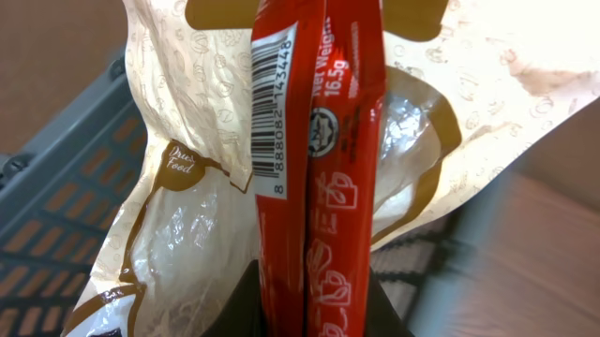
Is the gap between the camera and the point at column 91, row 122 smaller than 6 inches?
no

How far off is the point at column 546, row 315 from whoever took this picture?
17.1 inches

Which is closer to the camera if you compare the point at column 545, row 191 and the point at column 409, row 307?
the point at column 409, row 307

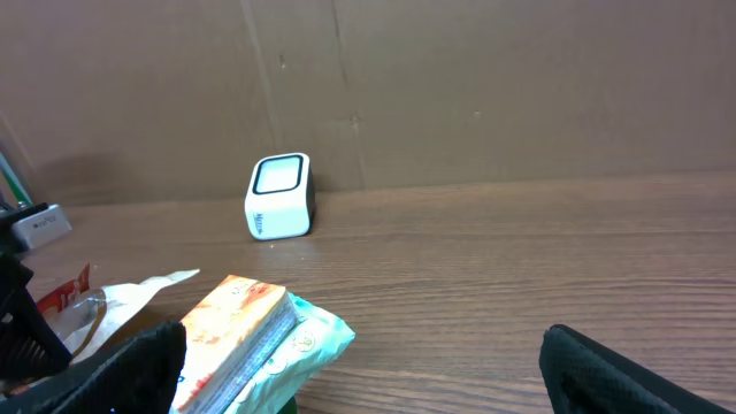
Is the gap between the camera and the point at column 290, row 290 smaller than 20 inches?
yes

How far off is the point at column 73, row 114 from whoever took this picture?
28.7 inches

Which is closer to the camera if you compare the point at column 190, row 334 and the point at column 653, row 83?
the point at column 190, row 334

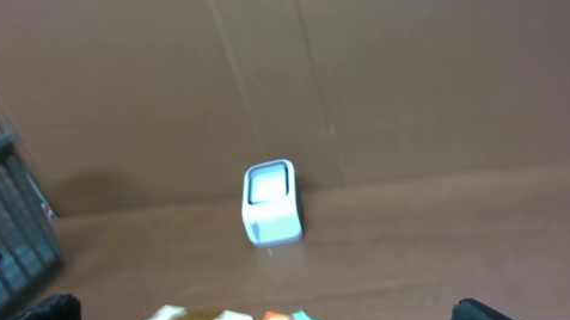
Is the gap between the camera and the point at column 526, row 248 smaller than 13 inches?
no

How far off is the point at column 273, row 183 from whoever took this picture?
25.5 inches

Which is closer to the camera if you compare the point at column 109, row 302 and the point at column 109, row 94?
the point at column 109, row 302

